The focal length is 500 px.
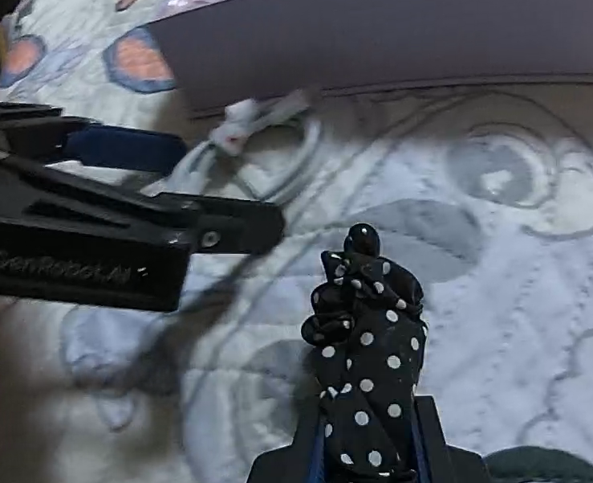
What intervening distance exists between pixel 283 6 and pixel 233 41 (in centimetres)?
3.0

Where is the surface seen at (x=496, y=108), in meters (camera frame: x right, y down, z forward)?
(0.080, -0.056, 0.186)

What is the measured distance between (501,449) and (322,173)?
121mm

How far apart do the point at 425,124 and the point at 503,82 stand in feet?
0.136

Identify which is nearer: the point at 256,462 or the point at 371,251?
the point at 256,462

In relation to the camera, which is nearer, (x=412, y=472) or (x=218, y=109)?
(x=412, y=472)

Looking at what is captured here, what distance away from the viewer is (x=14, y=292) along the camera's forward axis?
4.07 inches

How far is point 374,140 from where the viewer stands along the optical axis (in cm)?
19.5

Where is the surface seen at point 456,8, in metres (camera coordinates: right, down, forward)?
(0.059, -0.093, 0.171)

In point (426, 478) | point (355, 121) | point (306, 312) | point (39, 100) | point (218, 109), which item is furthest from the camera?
point (39, 100)

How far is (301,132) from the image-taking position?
0.207 meters

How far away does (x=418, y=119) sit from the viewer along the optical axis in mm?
195

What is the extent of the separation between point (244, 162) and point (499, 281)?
117 mm

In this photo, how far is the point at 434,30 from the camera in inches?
7.14

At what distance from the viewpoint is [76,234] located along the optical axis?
107 millimetres

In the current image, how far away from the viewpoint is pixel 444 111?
0.635 ft

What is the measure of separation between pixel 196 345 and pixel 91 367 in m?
0.043

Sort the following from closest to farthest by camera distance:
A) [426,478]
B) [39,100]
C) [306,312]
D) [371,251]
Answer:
[426,478], [371,251], [306,312], [39,100]

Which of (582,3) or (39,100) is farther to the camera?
(39,100)

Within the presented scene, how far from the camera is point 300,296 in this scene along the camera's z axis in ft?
0.533

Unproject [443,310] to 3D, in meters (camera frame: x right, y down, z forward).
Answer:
(0.044, 0.021, 0.143)

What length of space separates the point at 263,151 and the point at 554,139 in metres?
0.119

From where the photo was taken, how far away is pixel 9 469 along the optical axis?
14.1cm
